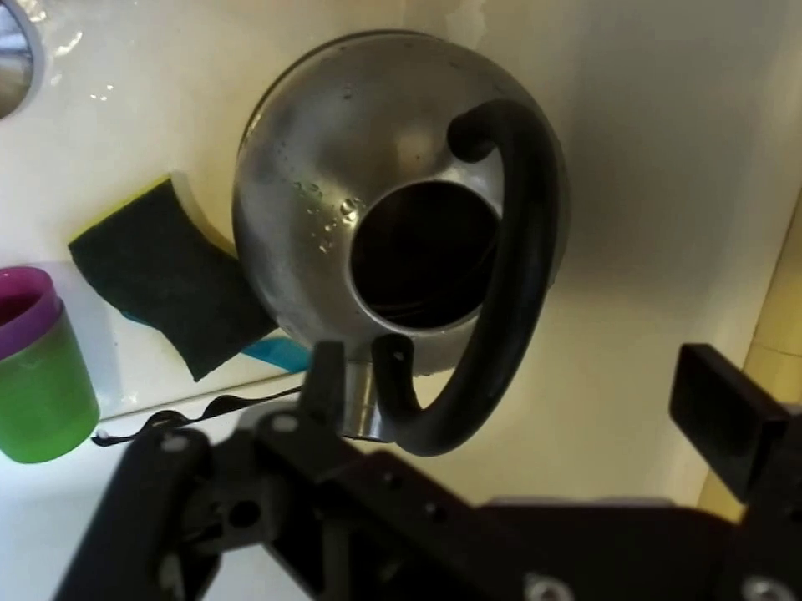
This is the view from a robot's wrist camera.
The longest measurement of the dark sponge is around 113 millimeters.
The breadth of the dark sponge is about 68 millimeters.
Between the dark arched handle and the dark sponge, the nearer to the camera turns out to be the dark arched handle.
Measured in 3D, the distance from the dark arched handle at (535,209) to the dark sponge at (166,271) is 258 millimeters.
